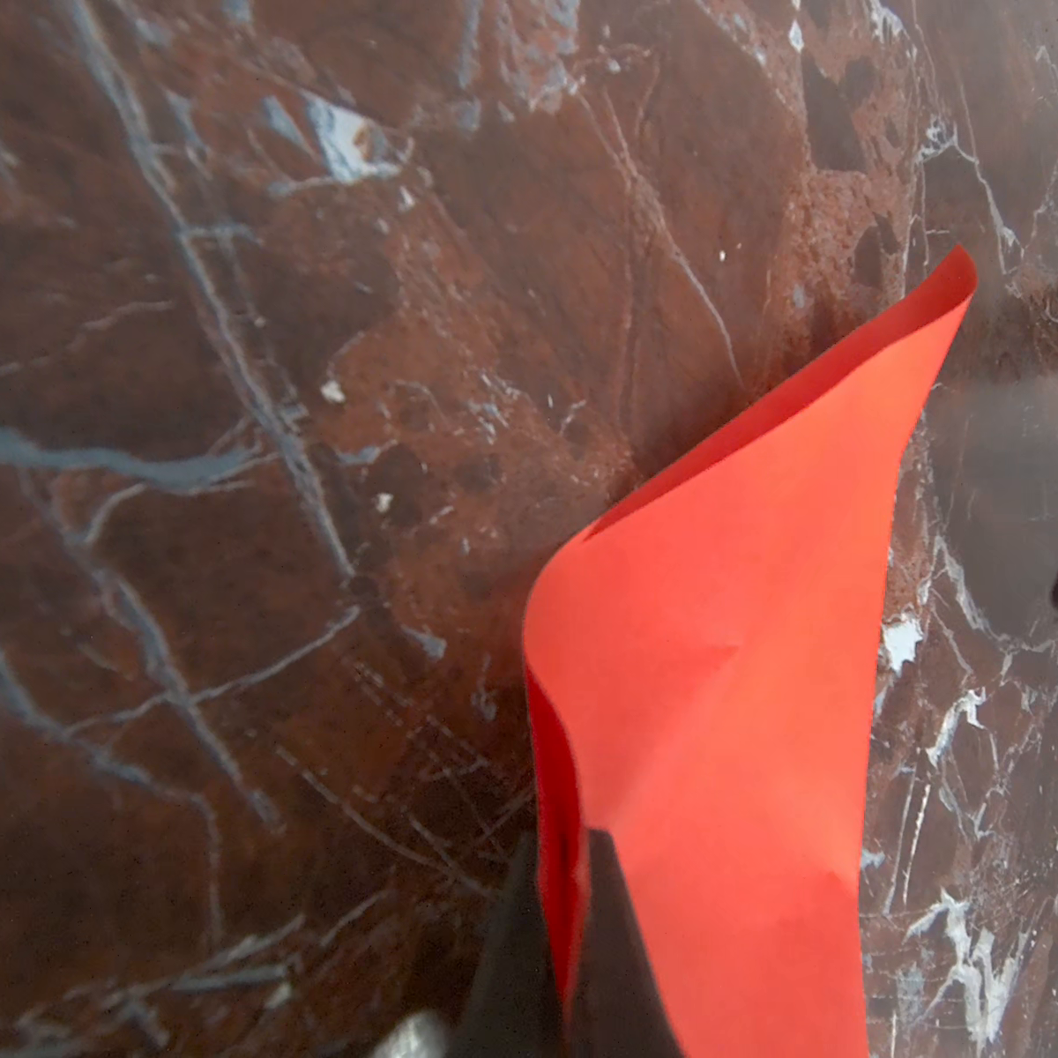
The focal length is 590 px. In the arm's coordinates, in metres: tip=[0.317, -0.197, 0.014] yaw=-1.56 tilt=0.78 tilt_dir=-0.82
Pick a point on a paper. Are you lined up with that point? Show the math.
Paper: at (731, 821)
Where the gripper would land if lowered straight down: (544, 844)
Error right in the picture ≈ 0.041 m
Error up in the picture ≈ -0.005 m, after correcting for the viewing angle (in raw pixels, the point is above the landing spot)
Picture right, in the arm's axes = (cos(yaw), sin(yaw)) = (cos(-1.56), sin(-1.56)) = (0.011, -1.000)
Picture up, in the arm's axes = (-sin(yaw), cos(yaw)) = (1.000, 0.011)
Move = error right × picture right + error up × picture up = 0.041 × (0.011, -1.000) + (-0.005) × (1.000, 0.011) = (-0.005, -0.041) m
Target = tip + move = (0.317, -0.197) + (-0.005, -0.041) = (0.312, -0.238) m
Length of the move = √((-0.005)² + (-0.041)²) = 0.041 m
Lined up (within 0.02 m)? 0.041 ≥ 0.02, so no
